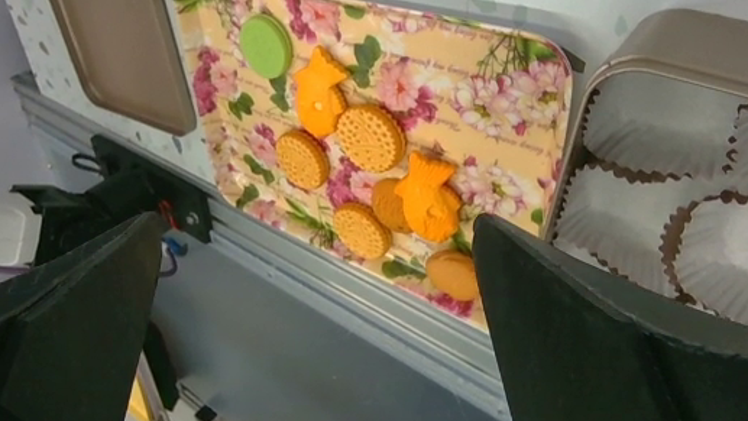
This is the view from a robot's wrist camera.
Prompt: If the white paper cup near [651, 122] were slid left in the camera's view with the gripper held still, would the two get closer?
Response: yes

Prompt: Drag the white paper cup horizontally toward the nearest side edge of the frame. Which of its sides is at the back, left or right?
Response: left

